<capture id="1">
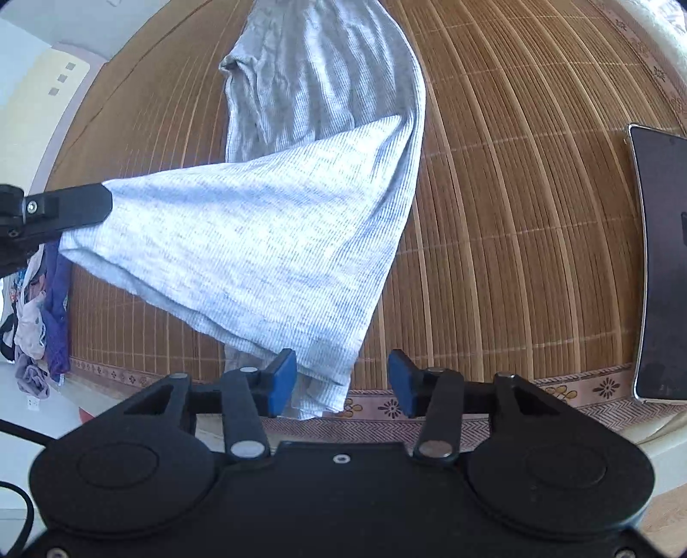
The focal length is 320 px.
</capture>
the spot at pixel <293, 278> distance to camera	0.169m
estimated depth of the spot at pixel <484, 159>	0.201m
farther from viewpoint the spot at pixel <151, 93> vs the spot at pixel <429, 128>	The spot at pixel <151, 93>
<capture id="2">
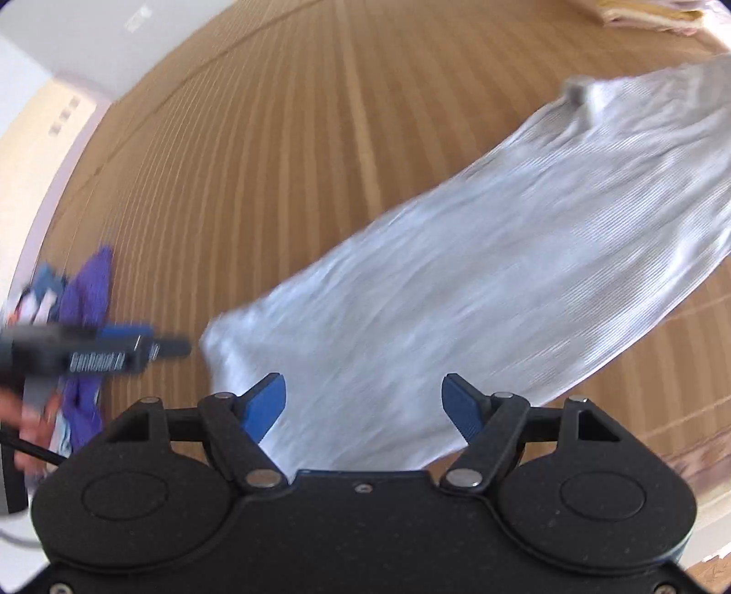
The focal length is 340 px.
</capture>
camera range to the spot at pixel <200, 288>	0.309m
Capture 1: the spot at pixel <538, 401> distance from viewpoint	0.073m
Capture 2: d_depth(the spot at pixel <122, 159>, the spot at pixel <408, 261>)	0.419m
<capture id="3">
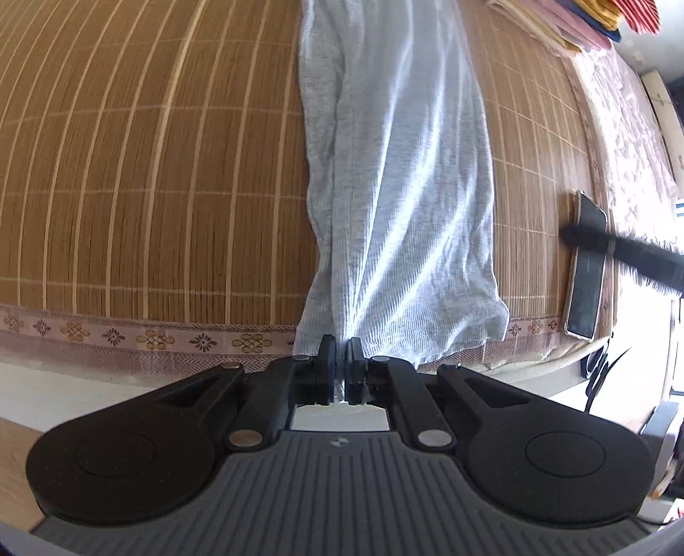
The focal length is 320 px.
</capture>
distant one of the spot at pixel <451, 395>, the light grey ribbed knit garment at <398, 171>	The light grey ribbed knit garment at <398, 171>
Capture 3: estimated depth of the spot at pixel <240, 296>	0.190m
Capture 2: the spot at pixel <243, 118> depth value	0.388m
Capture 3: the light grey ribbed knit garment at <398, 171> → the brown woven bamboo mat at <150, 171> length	0.166m
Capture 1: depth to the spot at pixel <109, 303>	0.415m
